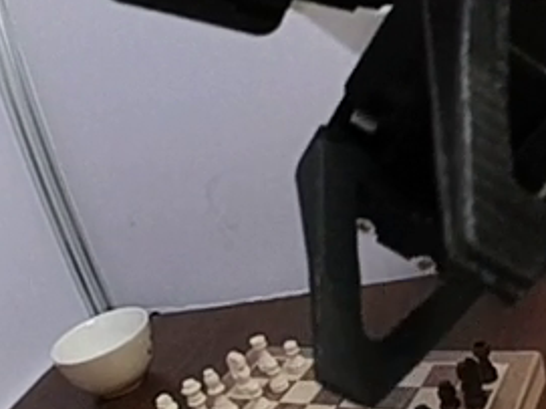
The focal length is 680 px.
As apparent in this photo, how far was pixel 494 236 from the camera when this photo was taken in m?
0.097

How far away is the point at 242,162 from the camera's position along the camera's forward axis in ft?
2.746

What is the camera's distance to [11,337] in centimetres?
82.5

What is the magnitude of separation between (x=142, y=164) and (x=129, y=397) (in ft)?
1.072

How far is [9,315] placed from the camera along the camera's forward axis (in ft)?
2.724

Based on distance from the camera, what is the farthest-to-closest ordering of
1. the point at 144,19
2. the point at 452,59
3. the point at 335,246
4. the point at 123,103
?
the point at 123,103 > the point at 144,19 > the point at 335,246 > the point at 452,59

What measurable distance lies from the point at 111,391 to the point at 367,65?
1.971 feet

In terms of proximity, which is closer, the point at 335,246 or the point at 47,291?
the point at 335,246

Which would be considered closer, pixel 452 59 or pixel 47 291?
pixel 452 59

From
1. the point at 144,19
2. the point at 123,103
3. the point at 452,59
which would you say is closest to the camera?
the point at 452,59

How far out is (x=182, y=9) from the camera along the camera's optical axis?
0.561 feet

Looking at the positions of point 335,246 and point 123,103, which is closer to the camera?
point 335,246

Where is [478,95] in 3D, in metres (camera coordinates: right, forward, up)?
(0.034, 0.109, 0.018)

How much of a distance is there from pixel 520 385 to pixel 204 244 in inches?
20.69

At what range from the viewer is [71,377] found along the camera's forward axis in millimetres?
677

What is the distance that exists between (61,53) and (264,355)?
1.714ft

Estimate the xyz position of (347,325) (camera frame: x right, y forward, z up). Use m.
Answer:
(0.016, 0.149, -0.027)

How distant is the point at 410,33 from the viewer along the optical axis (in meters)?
0.157

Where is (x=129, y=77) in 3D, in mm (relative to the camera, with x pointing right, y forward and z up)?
(-186, 855, 162)

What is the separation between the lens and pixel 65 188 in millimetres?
953

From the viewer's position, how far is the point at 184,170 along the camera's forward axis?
87.1 centimetres

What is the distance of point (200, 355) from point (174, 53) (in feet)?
1.194
